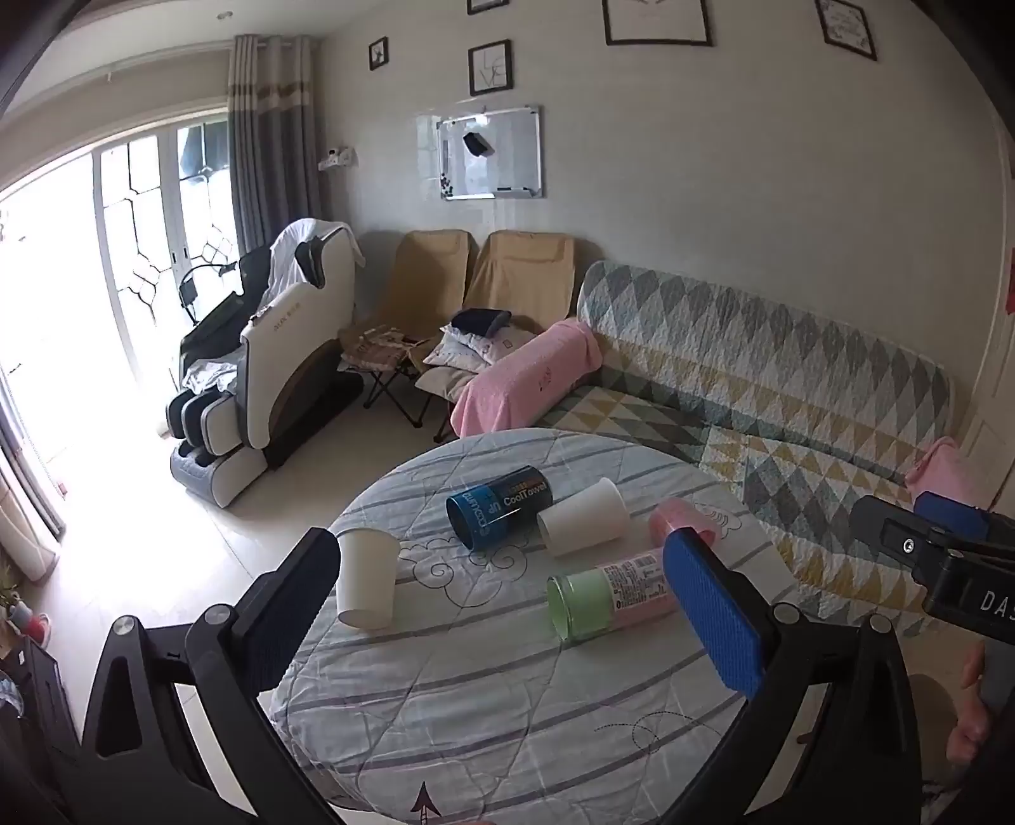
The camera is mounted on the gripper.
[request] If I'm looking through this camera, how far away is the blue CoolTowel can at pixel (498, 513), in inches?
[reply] The blue CoolTowel can at pixel (498, 513) sits about 16 inches away.
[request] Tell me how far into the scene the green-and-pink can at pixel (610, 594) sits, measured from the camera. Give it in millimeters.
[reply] It's 303 millimeters away.
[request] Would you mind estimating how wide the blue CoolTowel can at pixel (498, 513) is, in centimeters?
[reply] Around 6 centimeters across.
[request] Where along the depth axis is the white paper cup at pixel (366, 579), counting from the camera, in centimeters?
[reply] About 33 centimeters.
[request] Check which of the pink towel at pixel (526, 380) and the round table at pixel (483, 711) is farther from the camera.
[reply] The pink towel lies farther out.
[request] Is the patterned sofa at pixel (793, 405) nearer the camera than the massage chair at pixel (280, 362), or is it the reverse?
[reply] It's the patterned sofa.
